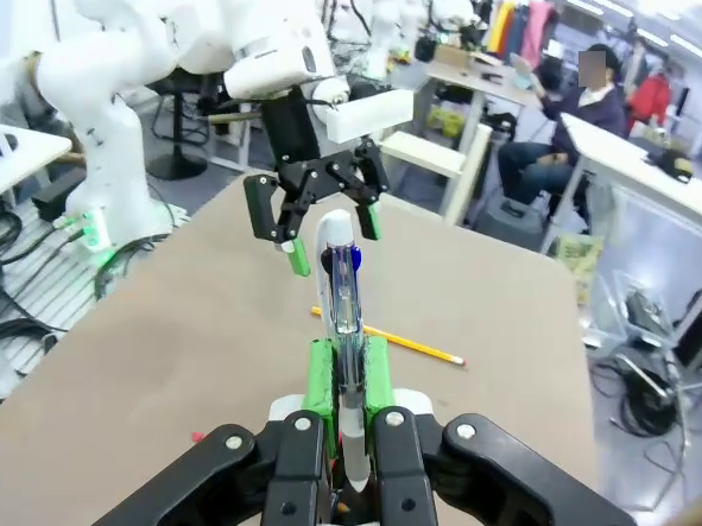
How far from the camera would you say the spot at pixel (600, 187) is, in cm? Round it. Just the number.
218

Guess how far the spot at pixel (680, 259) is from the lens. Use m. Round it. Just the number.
2.63

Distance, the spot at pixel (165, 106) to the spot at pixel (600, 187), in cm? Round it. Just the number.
315

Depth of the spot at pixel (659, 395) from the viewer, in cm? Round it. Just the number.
148

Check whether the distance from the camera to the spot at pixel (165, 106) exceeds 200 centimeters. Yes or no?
yes

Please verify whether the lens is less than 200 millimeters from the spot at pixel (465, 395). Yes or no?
no

